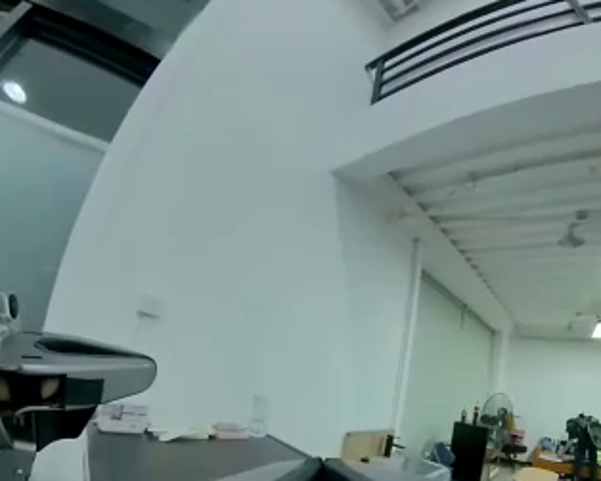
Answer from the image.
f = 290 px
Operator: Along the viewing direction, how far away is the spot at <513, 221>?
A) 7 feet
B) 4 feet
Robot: A
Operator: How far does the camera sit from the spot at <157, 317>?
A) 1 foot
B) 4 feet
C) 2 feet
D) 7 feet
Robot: B
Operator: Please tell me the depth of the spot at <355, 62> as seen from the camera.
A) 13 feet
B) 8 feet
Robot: B
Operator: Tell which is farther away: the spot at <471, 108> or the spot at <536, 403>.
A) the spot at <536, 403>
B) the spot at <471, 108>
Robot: A
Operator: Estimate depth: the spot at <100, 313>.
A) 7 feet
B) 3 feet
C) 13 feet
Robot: B
